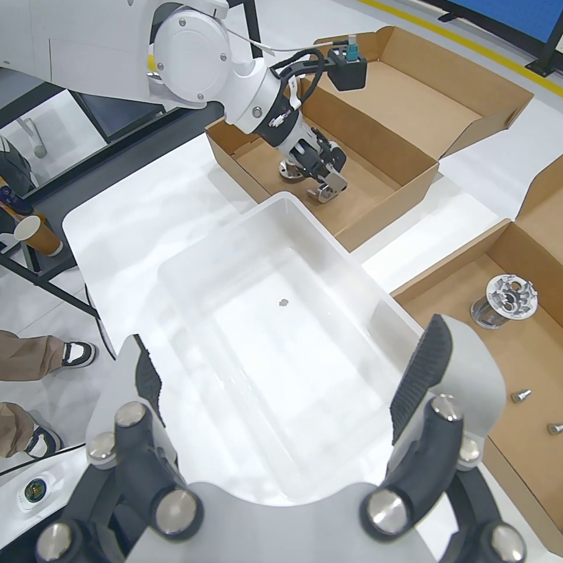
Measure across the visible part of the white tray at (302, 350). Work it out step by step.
Actual span ≈ 25.6 cm
Opposite edges: (214, 422), (368, 275)
Span in pixels = √((368 - 214)² + (422 - 275)²) = 213 px
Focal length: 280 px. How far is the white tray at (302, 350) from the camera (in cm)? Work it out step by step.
Distance from the camera = focal length · actual span / span in pixels = 280 · 25.6 / 213 = 33.7 cm
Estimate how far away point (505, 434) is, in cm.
30.8
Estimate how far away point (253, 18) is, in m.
0.546
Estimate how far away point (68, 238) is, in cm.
47.7
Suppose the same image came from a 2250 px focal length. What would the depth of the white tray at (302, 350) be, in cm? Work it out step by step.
Distance from the camera = focal length · actual span / span in pixels = 2250 · 25.6 / 213 = 270.4 cm
